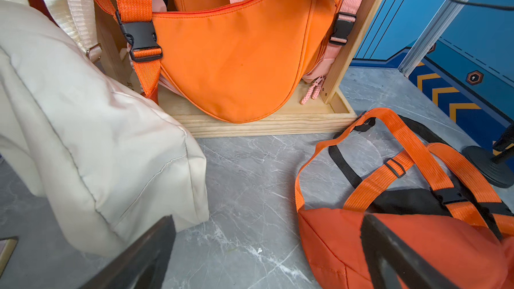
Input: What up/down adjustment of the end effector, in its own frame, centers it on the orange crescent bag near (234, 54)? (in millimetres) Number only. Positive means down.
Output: -37
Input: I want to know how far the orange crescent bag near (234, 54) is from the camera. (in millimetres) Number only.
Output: 280
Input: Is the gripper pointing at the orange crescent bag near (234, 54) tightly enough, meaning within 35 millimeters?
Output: nope
